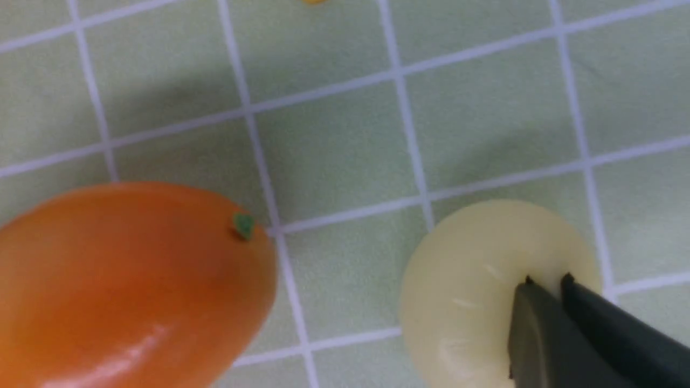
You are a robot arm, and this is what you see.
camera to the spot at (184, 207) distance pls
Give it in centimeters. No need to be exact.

Approximately 12 cm.

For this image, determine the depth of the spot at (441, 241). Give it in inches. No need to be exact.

Depth: 5 in.

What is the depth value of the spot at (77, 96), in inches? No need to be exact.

6 in, roughly.

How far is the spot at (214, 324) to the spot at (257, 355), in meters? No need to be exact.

Estimated: 0.05 m.

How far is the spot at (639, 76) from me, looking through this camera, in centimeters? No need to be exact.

About 14 cm from the camera.

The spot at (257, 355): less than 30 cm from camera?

yes

